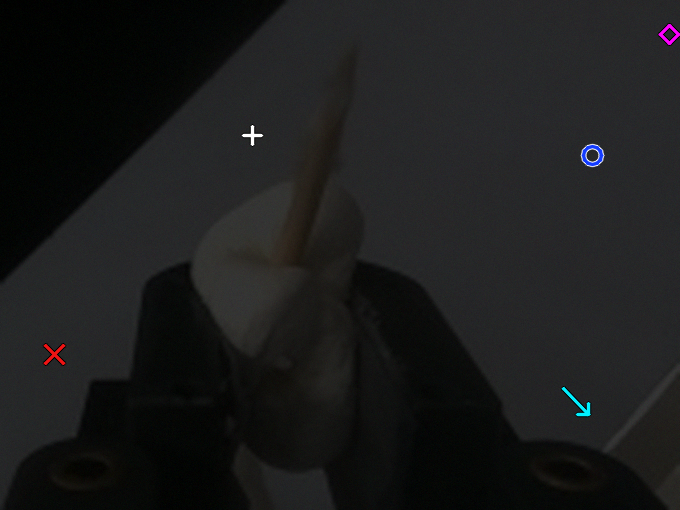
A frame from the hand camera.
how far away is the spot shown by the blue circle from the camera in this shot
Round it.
The depth of the spot shown by the blue circle is 0.33 metres.
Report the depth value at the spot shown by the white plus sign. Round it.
The depth of the spot shown by the white plus sign is 0.44 metres.
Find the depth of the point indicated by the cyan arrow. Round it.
The point indicated by the cyan arrow sits 0.26 metres from the camera.
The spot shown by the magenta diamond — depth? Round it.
Looking through the camera, the spot shown by the magenta diamond is about 0.35 metres away.
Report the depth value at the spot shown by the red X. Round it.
The range from the camera to the spot shown by the red X is 0.39 metres.
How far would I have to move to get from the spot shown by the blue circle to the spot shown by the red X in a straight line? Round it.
The spot shown by the blue circle and the spot shown by the red X are 0.24 metres apart.
